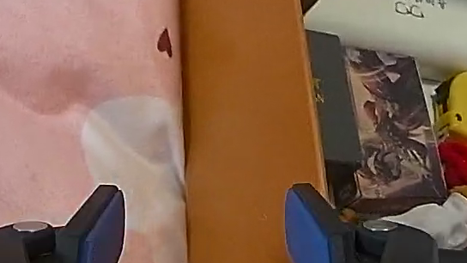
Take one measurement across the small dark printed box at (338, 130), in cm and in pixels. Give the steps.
Actual span ~ 8.8 cm
Opposite edges: (322, 33), (350, 202)
Apparent span = sqrt((350 - 322)**2 + (202 - 33)**2) = 171 px
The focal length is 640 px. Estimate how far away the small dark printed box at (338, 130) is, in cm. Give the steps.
Distance from the camera = focal length * actual span / apparent span = 640 * 8.8 / 171 = 32.9 cm
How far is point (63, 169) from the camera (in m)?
0.26
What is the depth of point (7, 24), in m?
0.28
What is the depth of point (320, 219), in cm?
11.7
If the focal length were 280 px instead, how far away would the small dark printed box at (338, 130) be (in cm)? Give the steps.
Distance from the camera = focal length * actual span / apparent span = 280 * 8.8 / 171 = 14.4 cm
